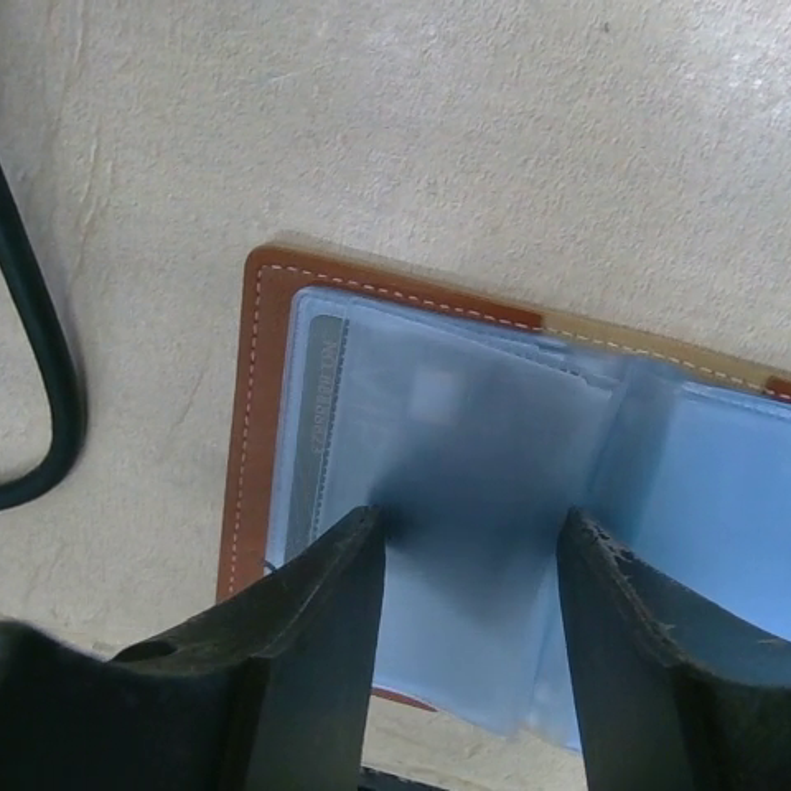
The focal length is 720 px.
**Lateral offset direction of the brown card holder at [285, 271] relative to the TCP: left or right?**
Left.

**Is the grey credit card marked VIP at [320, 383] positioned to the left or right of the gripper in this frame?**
Left.

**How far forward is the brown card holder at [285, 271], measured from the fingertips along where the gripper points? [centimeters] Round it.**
3 centimeters.

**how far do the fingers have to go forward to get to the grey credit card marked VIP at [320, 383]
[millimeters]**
20 millimeters.

